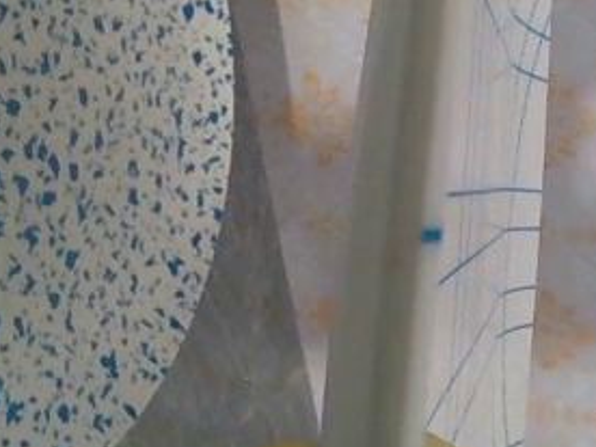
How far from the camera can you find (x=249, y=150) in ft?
1.543

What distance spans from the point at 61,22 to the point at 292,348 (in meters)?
0.327

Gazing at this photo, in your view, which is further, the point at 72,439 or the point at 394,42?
the point at 72,439

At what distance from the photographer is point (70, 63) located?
272 millimetres

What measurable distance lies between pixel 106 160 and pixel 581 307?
0.309 metres

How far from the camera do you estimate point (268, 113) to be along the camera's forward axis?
1.549 ft

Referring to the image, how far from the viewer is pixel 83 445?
288 mm

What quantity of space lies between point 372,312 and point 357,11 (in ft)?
1.233

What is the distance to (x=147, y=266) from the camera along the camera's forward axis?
1.063 feet

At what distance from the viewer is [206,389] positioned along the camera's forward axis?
439mm

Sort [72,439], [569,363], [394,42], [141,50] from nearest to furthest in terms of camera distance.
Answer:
[394,42] < [72,439] < [141,50] < [569,363]

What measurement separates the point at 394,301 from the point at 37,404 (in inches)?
8.92

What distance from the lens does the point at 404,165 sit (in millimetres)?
64

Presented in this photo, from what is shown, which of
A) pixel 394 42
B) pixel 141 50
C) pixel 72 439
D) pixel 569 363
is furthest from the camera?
pixel 569 363

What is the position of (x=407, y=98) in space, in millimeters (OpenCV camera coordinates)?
(8, -10, 65)

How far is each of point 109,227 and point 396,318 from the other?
0.247m

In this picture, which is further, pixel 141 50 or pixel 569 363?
pixel 569 363

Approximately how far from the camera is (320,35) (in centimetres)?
43.6

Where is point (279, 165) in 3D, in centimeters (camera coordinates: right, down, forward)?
(-1.0, -3.4, 49.1)

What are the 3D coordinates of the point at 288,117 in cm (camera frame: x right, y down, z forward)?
(-0.5, -5.9, 47.1)

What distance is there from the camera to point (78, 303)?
0.935 feet
